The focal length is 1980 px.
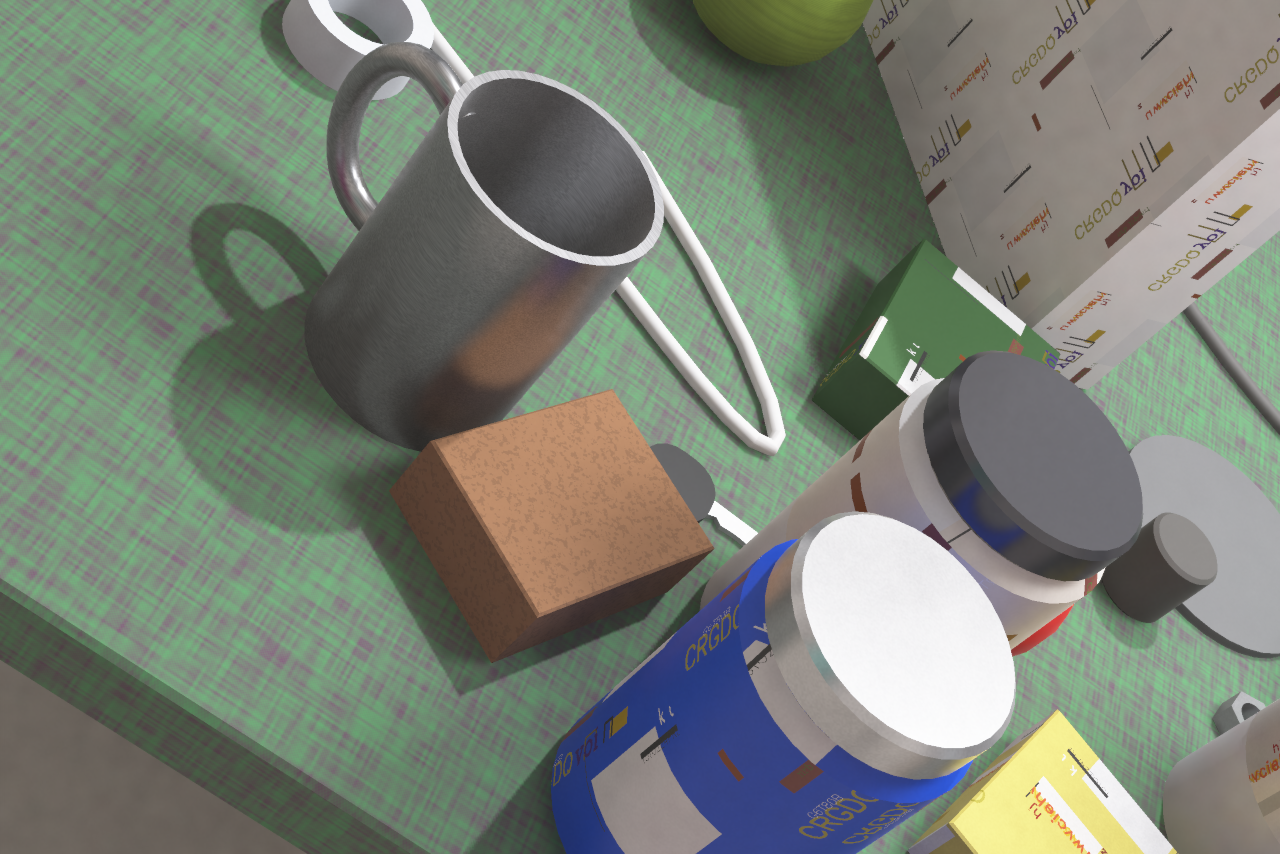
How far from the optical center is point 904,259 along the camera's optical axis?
2.467 ft

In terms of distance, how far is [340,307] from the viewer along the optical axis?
57.5 cm

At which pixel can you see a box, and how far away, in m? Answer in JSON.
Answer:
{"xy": [549, 521], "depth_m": 0.565}

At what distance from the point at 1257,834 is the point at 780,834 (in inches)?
9.18

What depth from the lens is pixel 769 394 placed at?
686 millimetres

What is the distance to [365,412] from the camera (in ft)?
1.91

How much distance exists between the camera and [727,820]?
49.1cm

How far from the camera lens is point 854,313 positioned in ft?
2.46

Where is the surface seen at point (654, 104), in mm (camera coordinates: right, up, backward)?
(6, 123, -756)

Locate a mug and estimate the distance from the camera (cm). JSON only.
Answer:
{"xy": [457, 266], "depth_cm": 53.8}

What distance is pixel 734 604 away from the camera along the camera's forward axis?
19.16 inches

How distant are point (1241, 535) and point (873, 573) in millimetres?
364

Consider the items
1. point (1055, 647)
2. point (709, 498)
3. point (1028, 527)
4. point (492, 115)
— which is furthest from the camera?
point (1055, 647)

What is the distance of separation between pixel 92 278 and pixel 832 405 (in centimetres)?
26.6

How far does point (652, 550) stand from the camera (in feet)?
1.90

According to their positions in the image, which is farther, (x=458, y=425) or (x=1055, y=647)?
(x=1055, y=647)

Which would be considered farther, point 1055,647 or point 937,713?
point 1055,647

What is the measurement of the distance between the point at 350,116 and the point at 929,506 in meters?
0.21

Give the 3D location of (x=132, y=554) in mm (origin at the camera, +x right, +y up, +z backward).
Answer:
(-133, -33, -519)
